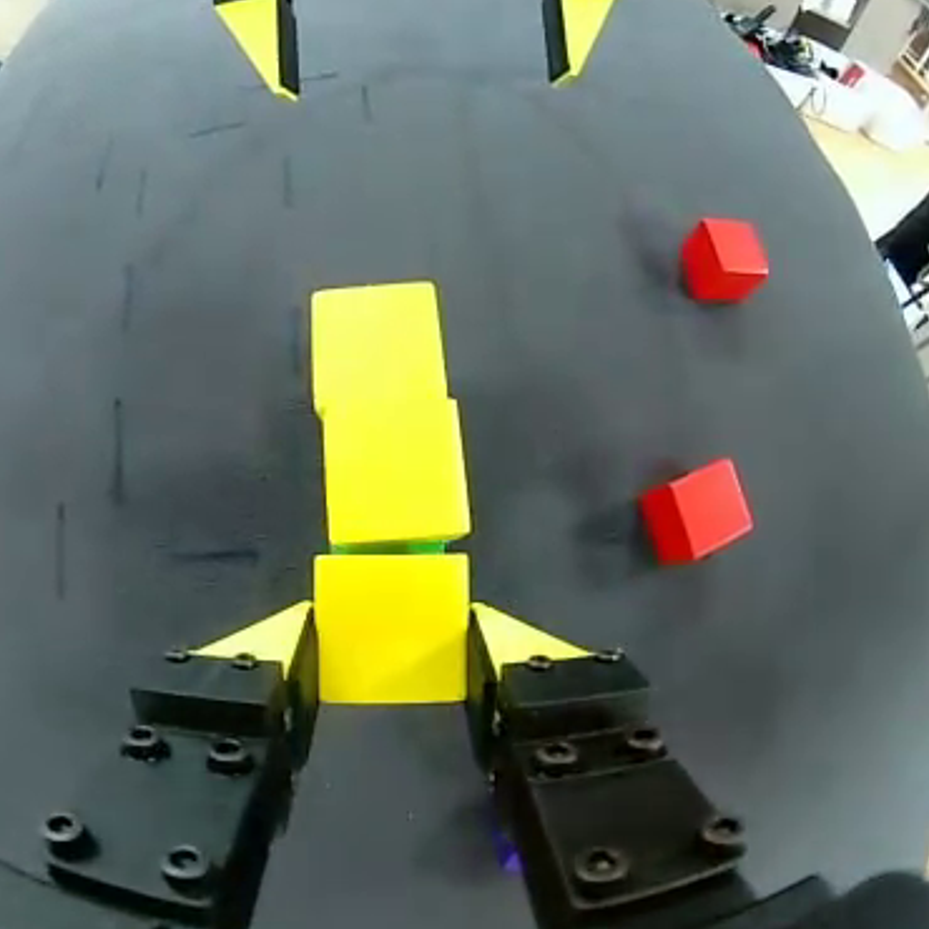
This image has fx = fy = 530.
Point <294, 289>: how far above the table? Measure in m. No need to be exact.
0.00 m.
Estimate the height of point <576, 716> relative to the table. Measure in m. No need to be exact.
0.12 m.
